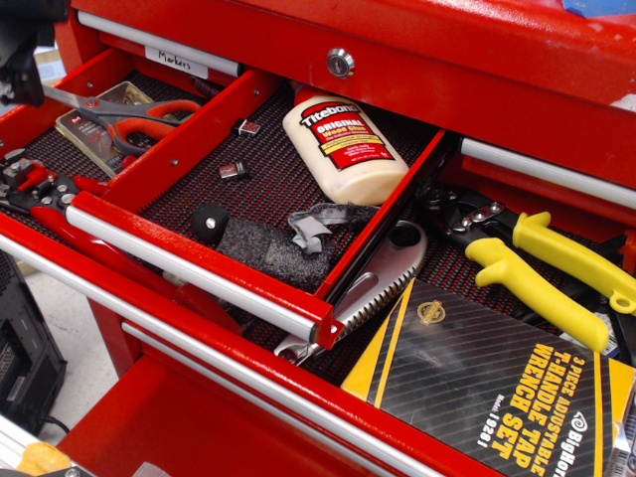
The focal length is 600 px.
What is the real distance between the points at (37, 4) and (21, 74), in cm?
4.2
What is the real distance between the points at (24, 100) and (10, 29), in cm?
6.1
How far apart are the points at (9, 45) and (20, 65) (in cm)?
1.5
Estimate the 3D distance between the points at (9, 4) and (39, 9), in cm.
1.6
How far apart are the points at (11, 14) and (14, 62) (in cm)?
2.7
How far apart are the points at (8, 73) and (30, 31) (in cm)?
2.8
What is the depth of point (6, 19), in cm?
34.7
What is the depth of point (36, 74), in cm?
37.2
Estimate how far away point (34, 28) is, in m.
0.351
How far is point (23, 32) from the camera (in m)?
0.346
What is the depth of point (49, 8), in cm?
34.9
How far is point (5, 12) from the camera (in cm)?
34.9
